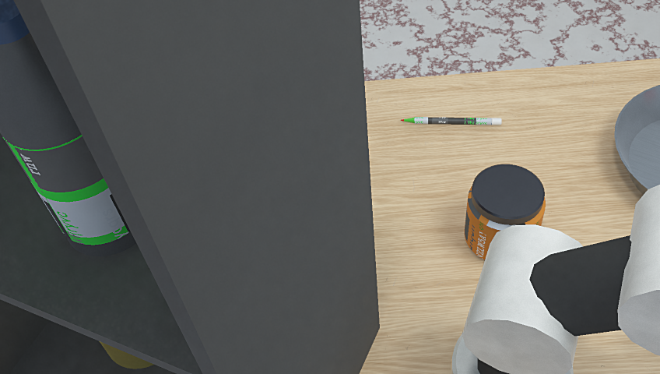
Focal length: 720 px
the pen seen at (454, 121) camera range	40.4 in.
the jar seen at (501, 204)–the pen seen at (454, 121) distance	9.3 in.
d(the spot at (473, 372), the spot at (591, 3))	69.7 in.
